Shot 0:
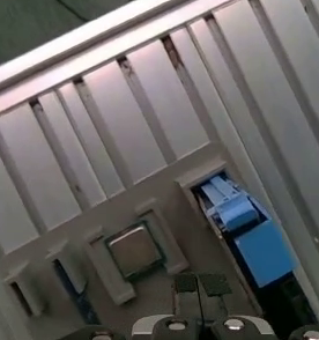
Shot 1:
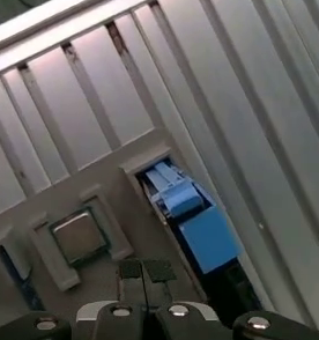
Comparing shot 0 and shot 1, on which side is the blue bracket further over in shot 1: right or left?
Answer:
left
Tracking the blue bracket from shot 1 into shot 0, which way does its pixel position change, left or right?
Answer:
right
